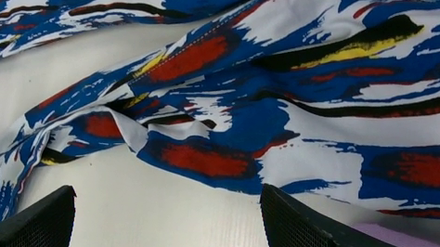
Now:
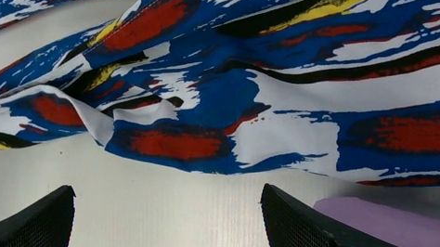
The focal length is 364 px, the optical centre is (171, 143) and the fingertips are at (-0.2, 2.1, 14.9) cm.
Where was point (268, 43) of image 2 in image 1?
[299, 78]
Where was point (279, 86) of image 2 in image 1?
[308, 117]
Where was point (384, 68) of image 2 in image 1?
[406, 109]
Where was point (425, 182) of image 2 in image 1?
out of view
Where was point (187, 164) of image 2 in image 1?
[212, 180]
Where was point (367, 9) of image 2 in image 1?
[393, 55]
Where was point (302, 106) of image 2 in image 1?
[329, 136]
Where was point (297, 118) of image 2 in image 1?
[324, 147]
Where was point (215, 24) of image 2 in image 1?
[252, 59]
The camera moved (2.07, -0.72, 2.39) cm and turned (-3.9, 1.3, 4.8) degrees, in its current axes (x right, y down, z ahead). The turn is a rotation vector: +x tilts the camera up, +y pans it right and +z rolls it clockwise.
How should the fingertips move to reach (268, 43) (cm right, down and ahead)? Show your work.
Same point in image 1: (299, 78)
Lens distortion: small
Corrected for the turn = (299, 78) rotated by (3.9, -1.3, -4.8) degrees = (285, 42)
Parallax in x = 285 - 268 = 17 px
Pixels from centre = 285 - 171 = 114 px
Depth = (focal length * move right - pixels from centre * move ahead) / parallax = (364 * 2.07 - 114 * 2.39) / 17 = (753.48 - 272.46) / 17 = 481.02 / 17 = 28.3 cm
Right of the camera = (x - centre x) * depth / focal length = (268 - 171) * 28.3 / 364 = 7.5 cm
Down from the camera = (y - centre y) * depth / focal length = (43 - 143) * 28.3 / 364 = -7.8 cm
From the fingertips = (right, down, depth) - fingertips = (7.5, -7.8, 28.3) - (-0.2, 2.1, 14.9) = (7.7, -9.9, 13.4) cm
If I closed now, would that point be between the fingertips? no
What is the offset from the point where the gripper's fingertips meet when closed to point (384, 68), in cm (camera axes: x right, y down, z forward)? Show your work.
Same point in image 1: (406, 109)
Lens distortion: small
Corrected for the turn = (406, 109) rotated by (3.9, -1.3, -4.8) degrees = (392, 65)
Parallax in x = 392 - 384 = 8 px, too small to triangulate
Depth by eye ~ 22.8 cm
Right of the camera ~ 13.5 cm
Down from the camera ~ -4.8 cm
From the fingertips = (right, down, depth) - fingertips = (13.5, -4.8, 22.8) - (-0.2, 2.1, 14.9) = (13.7, -6.9, 7.9) cm
If I closed now, would that point be between the fingertips? no
